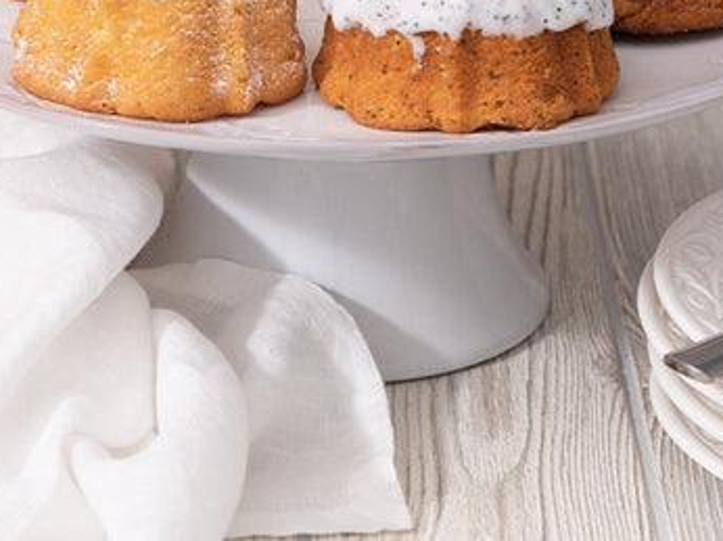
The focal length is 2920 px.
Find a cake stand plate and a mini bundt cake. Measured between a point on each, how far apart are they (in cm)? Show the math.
Cake stand plate: at (329, 163), depth ≈ 90.5 cm
Mini bundt cake: at (464, 26), depth ≈ 84.3 cm
Offset in the image plane ≈ 5.9 cm
Depth offset = 90.5 − 84.3 = 6.2 cm
Straight-line distance = √(offset in the image plane² + depth offset²) = √(5.9² + 6.2²) = 8.6 cm
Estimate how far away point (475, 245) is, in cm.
92.2
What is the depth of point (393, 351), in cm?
90.8
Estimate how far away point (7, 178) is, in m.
0.881
